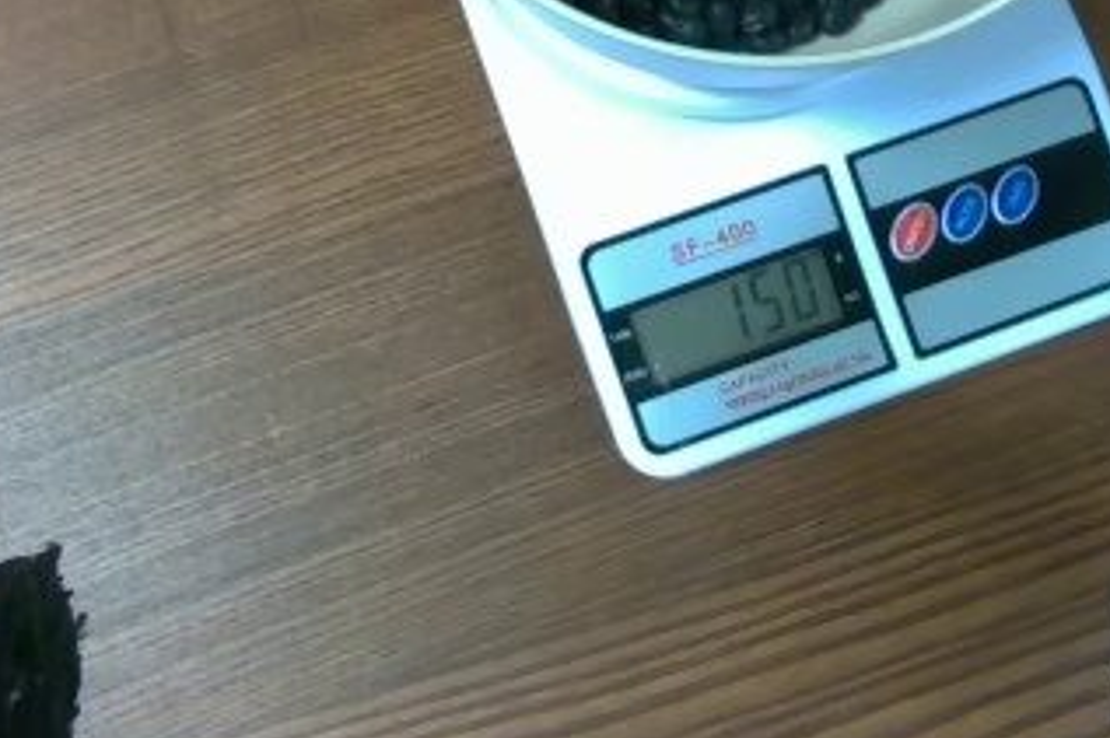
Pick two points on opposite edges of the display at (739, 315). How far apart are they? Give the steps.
Actual span ≈ 5.1 cm
Edges: (646, 352), (833, 280)
Span in the image = √((833 − 646)² + (352 − 280)²) = 200 px
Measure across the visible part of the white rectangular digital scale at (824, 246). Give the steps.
Actual span ≈ 15.0 cm
Edges: (542, 216), (1081, 28)
Span in the image = √((1081 − 542)² + (216 − 28)²) = 571 px
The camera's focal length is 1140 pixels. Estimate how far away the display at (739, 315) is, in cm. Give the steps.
Distance = focal length × actual span / span in the image = 1140 × 5.1 / 200 = 29.1 cm
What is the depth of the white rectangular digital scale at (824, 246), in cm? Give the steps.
Distance = focal length × actual span / span in the image = 1140 × 15.0 / 571 = 29.9 cm
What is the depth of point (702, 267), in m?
0.289
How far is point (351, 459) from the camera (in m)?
0.298
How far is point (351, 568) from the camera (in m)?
0.294
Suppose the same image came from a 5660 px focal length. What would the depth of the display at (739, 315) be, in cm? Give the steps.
Distance = focal length × actual span / span in the image = 5660 × 5.1 / 200 = 144.3 cm
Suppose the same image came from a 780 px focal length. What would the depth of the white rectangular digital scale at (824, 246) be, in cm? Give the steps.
Distance = focal length × actual span / span in the image = 780 × 15.0 / 571 = 20.5 cm
